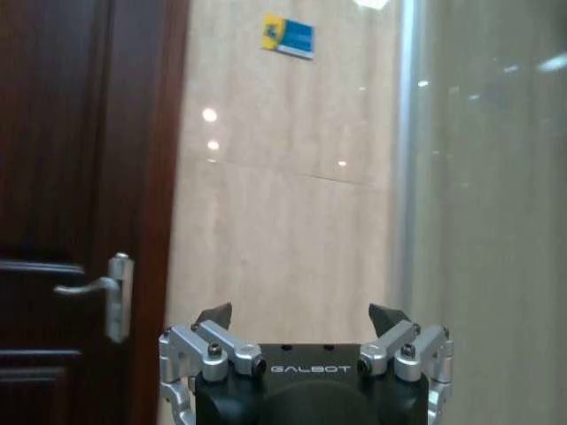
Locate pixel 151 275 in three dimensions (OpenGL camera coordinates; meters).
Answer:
(-0.257, -0.086, -0.545)

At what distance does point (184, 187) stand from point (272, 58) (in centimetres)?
28.9

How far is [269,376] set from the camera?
4.74 inches

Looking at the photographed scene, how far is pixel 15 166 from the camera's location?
60.9cm

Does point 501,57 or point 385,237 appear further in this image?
point 501,57

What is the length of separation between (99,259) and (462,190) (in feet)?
2.95

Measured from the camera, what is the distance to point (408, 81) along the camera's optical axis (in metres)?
0.70

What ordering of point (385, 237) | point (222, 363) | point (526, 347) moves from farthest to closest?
1. point (526, 347)
2. point (385, 237)
3. point (222, 363)

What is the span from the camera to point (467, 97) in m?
0.79

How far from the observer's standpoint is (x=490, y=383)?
2.587 ft

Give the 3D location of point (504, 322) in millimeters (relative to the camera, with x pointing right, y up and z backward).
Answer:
(615, -229, -808)

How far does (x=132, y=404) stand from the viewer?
0.53 m

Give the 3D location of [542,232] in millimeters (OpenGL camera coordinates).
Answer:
(747, -38, -837)

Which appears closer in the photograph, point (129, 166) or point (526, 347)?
point (129, 166)

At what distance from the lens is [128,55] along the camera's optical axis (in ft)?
2.16

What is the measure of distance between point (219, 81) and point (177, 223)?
0.24m

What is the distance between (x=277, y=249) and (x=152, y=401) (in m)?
0.32

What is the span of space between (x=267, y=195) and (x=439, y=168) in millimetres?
445

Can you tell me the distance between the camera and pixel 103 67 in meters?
0.65

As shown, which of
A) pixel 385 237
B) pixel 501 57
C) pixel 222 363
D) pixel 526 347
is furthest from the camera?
pixel 501 57

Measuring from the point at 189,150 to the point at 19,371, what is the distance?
492 millimetres

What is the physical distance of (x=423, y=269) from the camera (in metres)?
0.68

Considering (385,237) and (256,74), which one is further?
(385,237)
